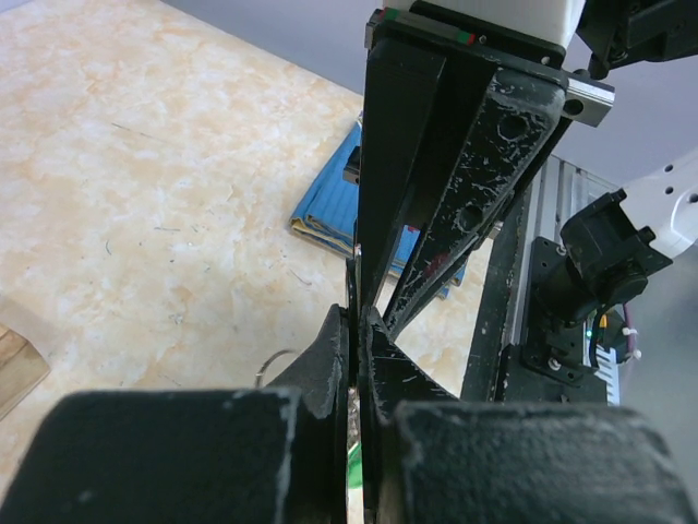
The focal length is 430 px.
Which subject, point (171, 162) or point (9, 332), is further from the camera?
point (171, 162)

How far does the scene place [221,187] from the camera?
0.476 m

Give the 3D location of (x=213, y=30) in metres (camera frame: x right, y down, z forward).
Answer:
(-0.218, -0.359, 0.652)

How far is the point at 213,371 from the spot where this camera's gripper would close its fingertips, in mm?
250

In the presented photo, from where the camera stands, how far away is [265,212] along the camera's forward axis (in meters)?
0.471

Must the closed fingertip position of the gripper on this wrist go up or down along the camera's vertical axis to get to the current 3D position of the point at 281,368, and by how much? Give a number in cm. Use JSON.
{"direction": "down", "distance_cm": 7.4}

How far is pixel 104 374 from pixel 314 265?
8.31 inches

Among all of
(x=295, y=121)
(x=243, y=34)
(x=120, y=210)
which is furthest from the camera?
(x=243, y=34)

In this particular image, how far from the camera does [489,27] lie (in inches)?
4.99

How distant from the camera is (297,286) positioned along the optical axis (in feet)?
1.402

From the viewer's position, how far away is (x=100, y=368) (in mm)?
334

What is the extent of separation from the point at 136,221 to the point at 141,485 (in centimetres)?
44.3

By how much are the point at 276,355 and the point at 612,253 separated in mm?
314

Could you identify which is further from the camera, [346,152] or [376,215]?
[346,152]

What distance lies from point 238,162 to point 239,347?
23.5cm

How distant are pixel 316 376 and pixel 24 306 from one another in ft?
1.214

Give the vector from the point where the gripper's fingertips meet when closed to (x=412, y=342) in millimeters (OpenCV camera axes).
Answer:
(57, 60, 277)

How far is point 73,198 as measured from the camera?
41.6 cm

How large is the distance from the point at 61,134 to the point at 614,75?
2.295 ft

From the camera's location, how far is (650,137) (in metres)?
0.623

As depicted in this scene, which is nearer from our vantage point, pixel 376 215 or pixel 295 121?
pixel 376 215

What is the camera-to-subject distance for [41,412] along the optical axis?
0.307m

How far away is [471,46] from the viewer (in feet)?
0.415

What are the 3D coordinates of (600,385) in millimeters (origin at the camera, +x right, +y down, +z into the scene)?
(260, 130, 446)

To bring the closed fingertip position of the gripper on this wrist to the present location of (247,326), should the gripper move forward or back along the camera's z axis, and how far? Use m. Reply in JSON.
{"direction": "forward", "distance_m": 0.238}

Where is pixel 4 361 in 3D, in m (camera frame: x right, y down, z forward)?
(-0.225, 0.064, 0.271)

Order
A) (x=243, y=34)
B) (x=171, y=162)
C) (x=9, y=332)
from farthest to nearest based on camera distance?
(x=243, y=34)
(x=171, y=162)
(x=9, y=332)
